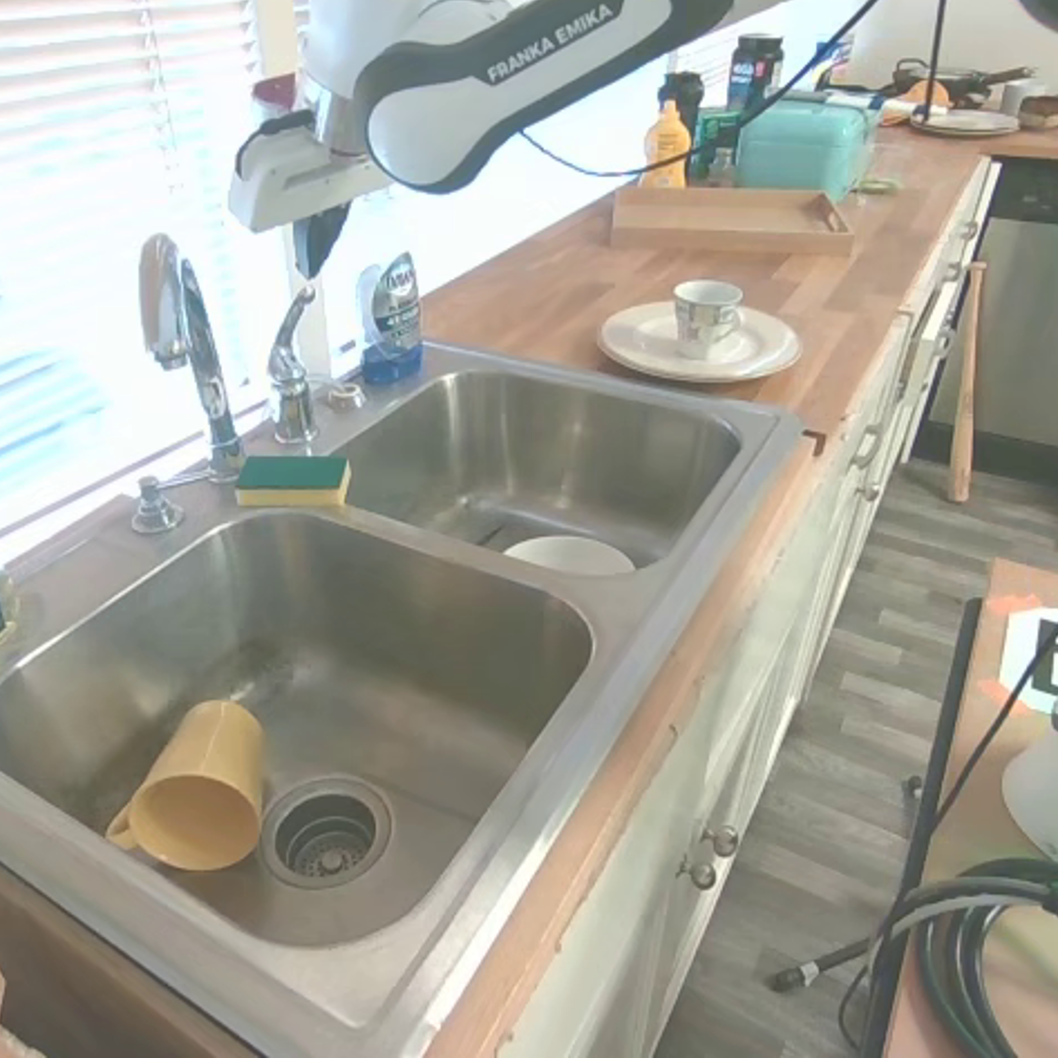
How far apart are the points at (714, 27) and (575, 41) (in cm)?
8.1
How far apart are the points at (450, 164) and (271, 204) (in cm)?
20.1
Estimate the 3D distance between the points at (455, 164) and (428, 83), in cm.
5.2
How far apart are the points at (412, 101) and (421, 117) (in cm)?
1.1
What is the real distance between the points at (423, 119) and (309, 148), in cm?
17.3
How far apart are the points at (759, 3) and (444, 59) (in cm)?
18.7
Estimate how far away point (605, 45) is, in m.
0.516
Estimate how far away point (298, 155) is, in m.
0.698
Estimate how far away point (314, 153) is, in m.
0.708
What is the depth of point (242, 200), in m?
0.711
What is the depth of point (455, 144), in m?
0.573
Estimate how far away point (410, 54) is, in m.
0.555
